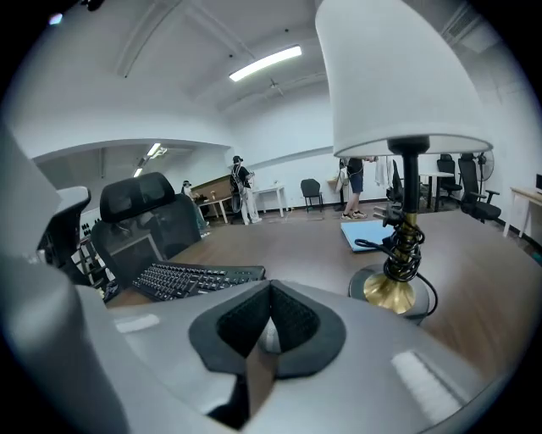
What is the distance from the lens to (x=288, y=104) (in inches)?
104.87

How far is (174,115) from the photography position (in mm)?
1769

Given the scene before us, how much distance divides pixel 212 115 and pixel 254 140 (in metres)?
1.36

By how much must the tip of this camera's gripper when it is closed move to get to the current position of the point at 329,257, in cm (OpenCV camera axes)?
(15.2, 4.9, 18.9)

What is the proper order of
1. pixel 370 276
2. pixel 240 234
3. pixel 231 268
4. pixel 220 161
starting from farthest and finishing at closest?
1. pixel 220 161
2. pixel 240 234
3. pixel 231 268
4. pixel 370 276

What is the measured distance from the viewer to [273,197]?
3.98 m

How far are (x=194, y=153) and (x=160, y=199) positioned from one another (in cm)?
503.6

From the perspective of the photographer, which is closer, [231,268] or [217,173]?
[231,268]

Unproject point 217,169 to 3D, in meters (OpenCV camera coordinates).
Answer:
(-1.893, -1.671, 4.160)

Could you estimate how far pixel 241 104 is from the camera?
2843 mm

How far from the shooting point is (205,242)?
1.802 ft

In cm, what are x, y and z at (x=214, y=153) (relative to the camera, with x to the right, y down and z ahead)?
(-195.0, -217.2, 396.6)

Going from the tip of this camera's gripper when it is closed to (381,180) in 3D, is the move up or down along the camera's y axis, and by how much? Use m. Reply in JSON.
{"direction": "up", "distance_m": 0.679}

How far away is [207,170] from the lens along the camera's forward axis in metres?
4.34

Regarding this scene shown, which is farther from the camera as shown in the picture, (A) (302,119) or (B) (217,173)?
(B) (217,173)

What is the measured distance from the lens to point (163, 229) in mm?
524

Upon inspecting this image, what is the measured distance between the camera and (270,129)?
10.157ft

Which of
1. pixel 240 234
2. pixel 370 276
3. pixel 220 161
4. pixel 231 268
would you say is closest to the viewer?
pixel 370 276

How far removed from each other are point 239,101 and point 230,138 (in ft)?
3.58

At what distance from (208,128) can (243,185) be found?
172.9 centimetres

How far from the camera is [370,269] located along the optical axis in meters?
0.20

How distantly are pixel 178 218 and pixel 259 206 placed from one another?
3.71m

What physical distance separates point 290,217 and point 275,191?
1055 millimetres

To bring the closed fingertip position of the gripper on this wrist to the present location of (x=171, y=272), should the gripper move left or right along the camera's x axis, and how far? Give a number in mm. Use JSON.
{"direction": "left", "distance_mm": 294}

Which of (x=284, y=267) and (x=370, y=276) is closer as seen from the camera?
(x=370, y=276)

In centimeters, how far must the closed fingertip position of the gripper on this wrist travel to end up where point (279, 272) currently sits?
20.1

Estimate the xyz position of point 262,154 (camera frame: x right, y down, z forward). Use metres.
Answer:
(-0.258, -1.788, 3.480)
